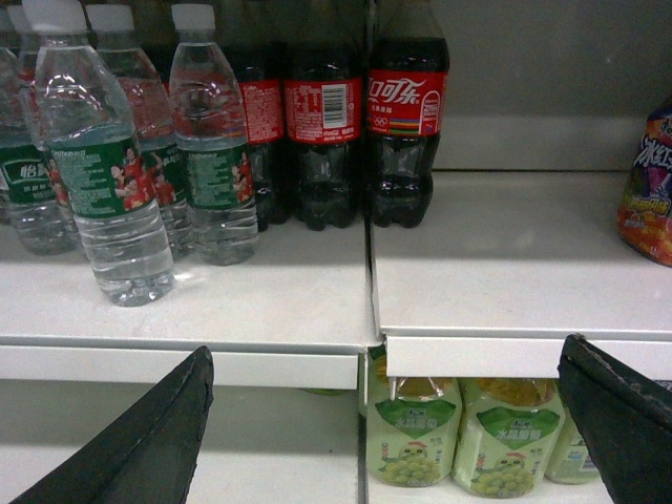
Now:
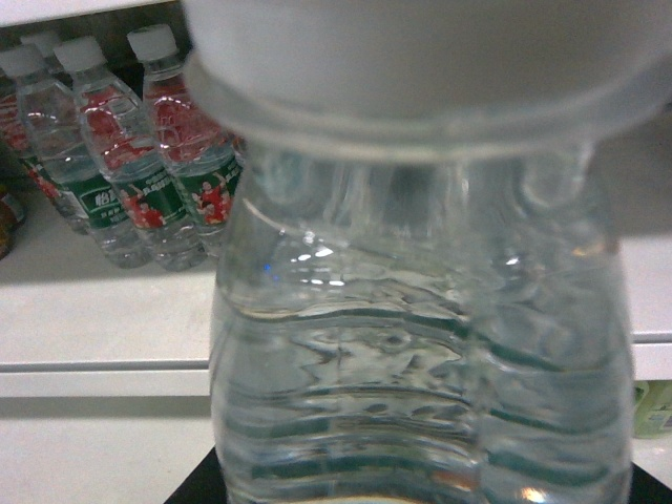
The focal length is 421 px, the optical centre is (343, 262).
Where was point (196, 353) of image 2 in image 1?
[97, 331]
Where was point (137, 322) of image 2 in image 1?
[37, 302]
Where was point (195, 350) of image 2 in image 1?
[97, 328]
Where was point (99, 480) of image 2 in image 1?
out of view
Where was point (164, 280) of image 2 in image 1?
[80, 268]
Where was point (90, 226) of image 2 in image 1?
[9, 199]
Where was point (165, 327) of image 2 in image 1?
[68, 307]
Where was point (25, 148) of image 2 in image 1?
out of view
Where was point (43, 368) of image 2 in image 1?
out of view
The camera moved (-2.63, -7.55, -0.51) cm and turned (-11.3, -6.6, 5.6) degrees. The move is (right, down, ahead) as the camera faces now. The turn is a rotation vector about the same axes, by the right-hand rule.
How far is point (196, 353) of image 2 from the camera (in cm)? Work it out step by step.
In image 1: (97, 331)
Lens distortion: small
Without the rotation = (97, 331) rotated by (11.3, 6.6, -5.6) degrees = (165, 266)
Shift in y = 266 − 353 = -87 px
Pixels from centre = 266 − 262 = 4 px
Depth = (focal length × move down − pixels from centre × move ahead) ÷ shift = (421 × (-7.55) − 4 × (-0.51)) ÷ (-87) = (-3178.55 − (-2.04)) ÷ (-87) = -3176.51 ÷ (-87) = 36.5 cm
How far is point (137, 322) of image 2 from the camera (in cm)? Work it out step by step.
In image 1: (37, 302)
Lens distortion: small
Without the rotation = (37, 302) rotated by (11.3, 6.6, -5.6) degrees = (108, 244)
Shift in y = 244 − 322 = -78 px
Pixels from centre = 244 − 262 = -18 px
Depth = (focal length × move down − pixels from centre × move ahead) ÷ shift = (421 × (-7.55) − (-18) × (-0.51)) ÷ (-78) = (-3178.55 − 9.18) ÷ (-78) = -3187.73 ÷ (-78) = 40.9 cm
